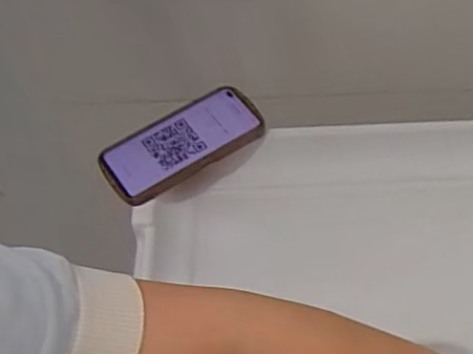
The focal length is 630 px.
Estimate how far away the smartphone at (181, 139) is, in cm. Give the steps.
Edges: (109, 183), (253, 104)
True size across the line of sight ≈ 17.4 cm
Size in the image = √((253 - 109)² + (183 - 104)²) = 164 px
Distance from the camera = focal length · true size / size in the image = 630 · 17.4 / 164 = 66.8 cm
